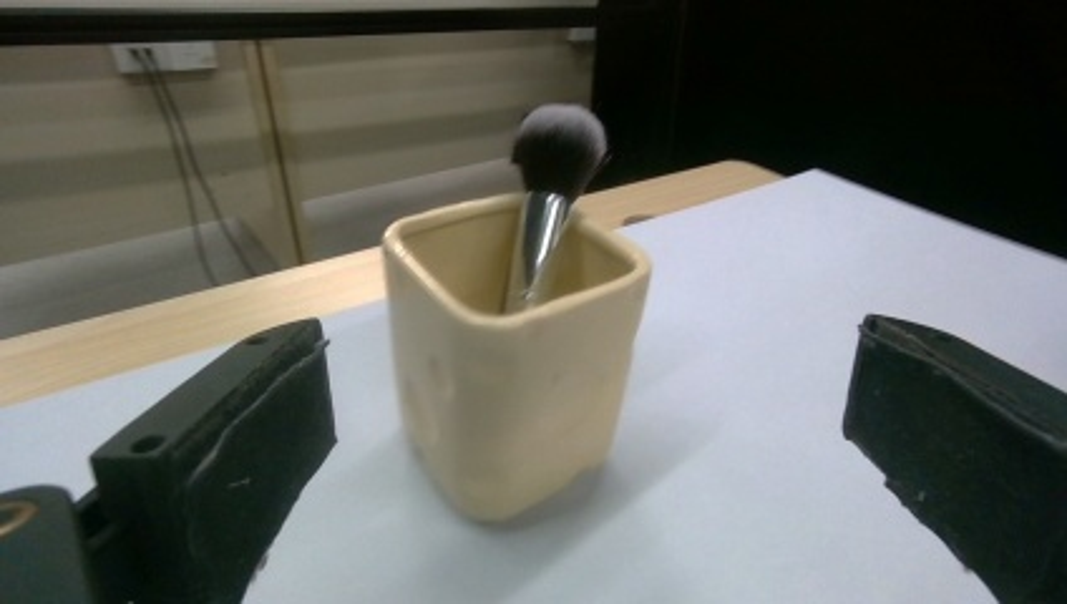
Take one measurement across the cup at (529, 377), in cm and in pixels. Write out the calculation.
Physical size ≈ 13.0 cm
Edge pixels: (509, 195), (543, 498)
Apparent size = sqrt((543 - 509)^2 + (498 - 195)^2) = 305 px
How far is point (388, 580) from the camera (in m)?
0.21
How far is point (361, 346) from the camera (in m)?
0.32
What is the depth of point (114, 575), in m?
0.05
